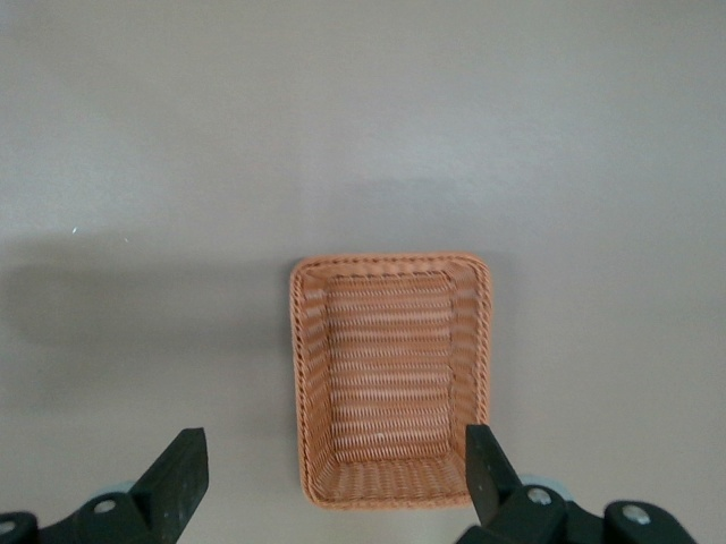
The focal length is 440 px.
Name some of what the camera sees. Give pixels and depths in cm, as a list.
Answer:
- basket (391, 375): 61.3 cm

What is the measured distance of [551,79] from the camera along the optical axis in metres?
0.550

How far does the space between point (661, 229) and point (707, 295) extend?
112 mm

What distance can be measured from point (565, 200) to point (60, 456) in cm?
80.2

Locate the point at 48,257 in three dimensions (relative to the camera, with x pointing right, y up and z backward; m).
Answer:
(-0.440, 0.022, -0.602)

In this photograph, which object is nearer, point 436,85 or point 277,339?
point 436,85

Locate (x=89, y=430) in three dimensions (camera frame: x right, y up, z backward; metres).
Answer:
(-0.403, -0.228, -0.633)

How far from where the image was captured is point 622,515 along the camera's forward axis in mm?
95

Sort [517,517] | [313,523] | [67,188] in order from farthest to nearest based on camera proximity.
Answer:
[313,523] > [67,188] > [517,517]

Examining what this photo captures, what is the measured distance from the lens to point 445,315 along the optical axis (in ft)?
1.960

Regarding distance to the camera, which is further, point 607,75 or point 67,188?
point 67,188

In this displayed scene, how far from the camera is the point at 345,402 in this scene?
0.621 metres

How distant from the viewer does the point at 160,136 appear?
1.882 ft

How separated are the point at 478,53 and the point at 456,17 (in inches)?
2.03

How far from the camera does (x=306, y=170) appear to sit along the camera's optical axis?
0.575m

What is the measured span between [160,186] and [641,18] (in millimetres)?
648

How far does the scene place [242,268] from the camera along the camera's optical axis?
0.597 metres

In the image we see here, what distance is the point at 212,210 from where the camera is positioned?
58.6cm
